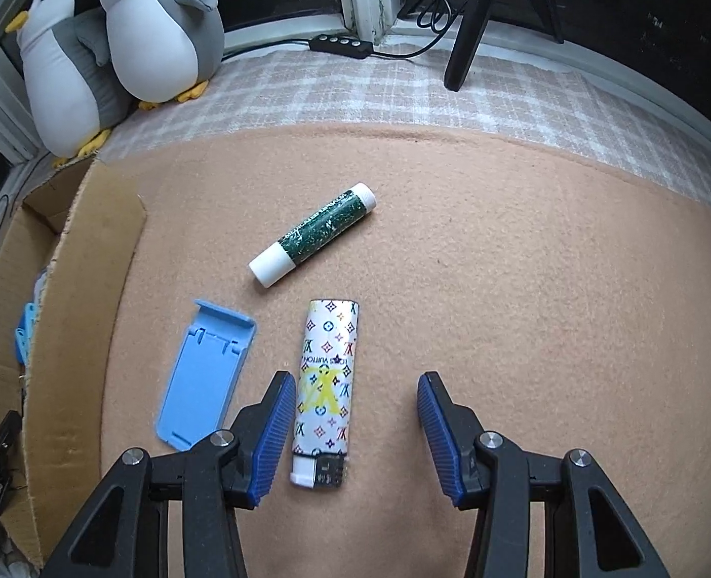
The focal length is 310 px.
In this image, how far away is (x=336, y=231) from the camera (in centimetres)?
15.1

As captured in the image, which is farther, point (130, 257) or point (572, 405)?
point (130, 257)

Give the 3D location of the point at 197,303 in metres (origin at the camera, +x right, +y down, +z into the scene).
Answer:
(-0.081, 0.007, 0.146)

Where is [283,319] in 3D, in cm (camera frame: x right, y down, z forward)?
(-3.4, 1.5, 14.7)

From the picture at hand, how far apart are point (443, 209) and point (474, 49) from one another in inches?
5.95

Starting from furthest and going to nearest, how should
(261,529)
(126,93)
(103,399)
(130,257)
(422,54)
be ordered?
(126,93) > (422,54) > (130,257) > (103,399) > (261,529)

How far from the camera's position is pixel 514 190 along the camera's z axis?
0.526 ft

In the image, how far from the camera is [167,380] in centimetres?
14.2

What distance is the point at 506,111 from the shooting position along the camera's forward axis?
191mm

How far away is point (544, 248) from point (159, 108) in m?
0.390

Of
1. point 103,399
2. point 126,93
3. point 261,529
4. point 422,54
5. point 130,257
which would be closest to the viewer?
point 261,529

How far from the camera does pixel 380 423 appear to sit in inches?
4.91

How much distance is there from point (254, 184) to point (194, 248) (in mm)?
55

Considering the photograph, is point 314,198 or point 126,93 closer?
point 314,198

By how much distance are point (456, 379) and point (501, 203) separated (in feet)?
0.329

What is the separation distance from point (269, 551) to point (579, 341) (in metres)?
0.183

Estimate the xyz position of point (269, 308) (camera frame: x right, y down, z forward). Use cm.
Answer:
(-4.3, 0.9, 15.0)

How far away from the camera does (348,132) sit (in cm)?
19.0

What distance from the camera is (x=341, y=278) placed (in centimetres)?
15.1

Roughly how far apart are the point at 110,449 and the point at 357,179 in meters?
0.227

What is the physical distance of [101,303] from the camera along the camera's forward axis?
0.143 meters

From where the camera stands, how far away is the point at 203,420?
128 millimetres
